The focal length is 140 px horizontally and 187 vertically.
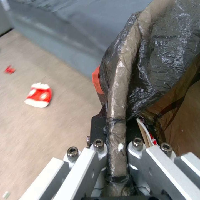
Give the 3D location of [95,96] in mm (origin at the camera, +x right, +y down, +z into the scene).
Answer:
(-26, -15, 735)

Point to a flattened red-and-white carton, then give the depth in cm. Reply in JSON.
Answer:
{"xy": [38, 95], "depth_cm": 76.1}

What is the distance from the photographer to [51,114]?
0.686 metres

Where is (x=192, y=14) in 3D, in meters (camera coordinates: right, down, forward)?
(0.082, -0.057, 0.119)

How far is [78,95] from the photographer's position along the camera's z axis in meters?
0.746

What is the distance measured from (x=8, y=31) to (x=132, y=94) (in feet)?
5.181

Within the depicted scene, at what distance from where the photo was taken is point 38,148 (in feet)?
1.917

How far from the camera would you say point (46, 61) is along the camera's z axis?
0.950 metres

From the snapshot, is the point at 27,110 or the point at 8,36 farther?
the point at 8,36

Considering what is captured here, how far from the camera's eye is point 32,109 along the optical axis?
2.368 ft

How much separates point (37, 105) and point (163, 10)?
2.408ft

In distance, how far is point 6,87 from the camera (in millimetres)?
852

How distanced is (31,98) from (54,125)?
0.229m

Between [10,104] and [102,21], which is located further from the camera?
[10,104]

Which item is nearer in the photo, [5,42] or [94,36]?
[94,36]

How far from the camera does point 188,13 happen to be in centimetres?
12.0

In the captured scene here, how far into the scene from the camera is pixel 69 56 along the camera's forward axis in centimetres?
79.3

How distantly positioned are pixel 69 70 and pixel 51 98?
0.199m
